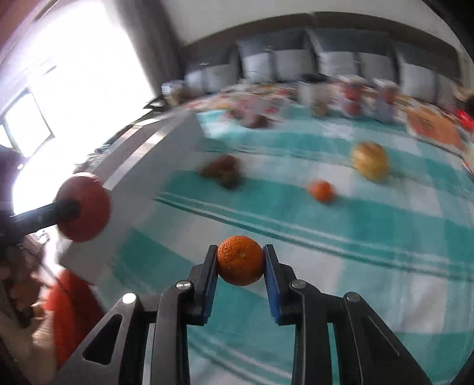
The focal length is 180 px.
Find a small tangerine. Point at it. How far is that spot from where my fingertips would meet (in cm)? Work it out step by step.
Where the fingertips would meet: at (241, 254), depth ≈ 12.9 cm
Small tangerine: at (240, 260), depth ≈ 10.5 cm
Ahead = object depth - fingertip depth = 10.5 - 12.9 = -2.4 cm
Right of the fingertips ≈ 0.0 cm
Down from the fingertips ≈ -0.3 cm
Distance = √(ahead² + right² + down²) = √((-2.4)² + 0.0² + (-0.3)²) = 2.4 cm
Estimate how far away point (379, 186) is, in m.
0.232
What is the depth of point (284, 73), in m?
0.987
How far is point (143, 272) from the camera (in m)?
0.254
